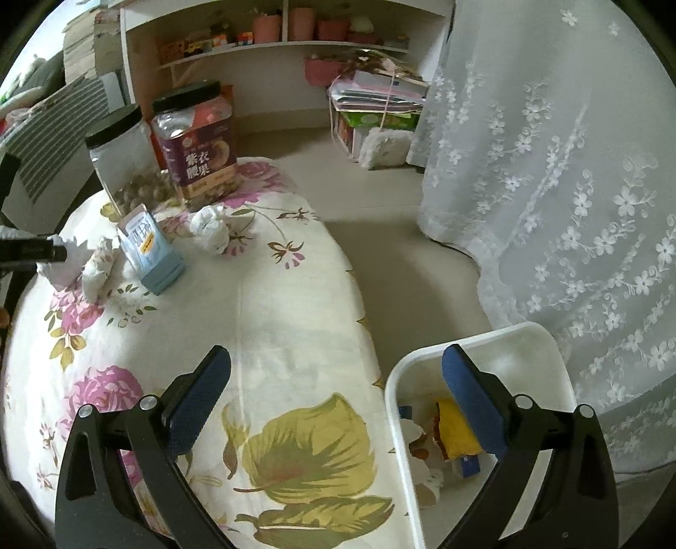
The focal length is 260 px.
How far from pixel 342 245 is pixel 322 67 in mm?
733

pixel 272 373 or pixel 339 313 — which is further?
pixel 339 313

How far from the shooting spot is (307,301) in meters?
0.25

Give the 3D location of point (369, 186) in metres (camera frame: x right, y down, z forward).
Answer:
(0.105, -0.295, 0.824)

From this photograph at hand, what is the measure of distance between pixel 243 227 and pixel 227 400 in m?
0.20

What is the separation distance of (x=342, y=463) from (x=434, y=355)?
0.417 feet

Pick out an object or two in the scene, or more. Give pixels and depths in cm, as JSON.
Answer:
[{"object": "wadded tissue", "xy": [211, 228], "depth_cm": 25.1}, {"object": "white waste bin", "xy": [395, 406], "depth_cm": 19.1}]

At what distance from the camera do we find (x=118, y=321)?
21.2cm

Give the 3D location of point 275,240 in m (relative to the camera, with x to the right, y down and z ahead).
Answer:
(-0.073, -0.041, 0.294)

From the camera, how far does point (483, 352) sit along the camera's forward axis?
0.26 meters

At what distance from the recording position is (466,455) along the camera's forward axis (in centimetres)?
31.8

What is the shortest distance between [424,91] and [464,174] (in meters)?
0.48

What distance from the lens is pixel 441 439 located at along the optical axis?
1.122 ft

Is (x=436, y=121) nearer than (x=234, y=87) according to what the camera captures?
Yes

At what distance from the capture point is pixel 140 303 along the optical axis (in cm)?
22.9

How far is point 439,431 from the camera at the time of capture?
0.36m

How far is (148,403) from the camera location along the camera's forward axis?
6.1cm

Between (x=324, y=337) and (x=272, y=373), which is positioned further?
(x=324, y=337)
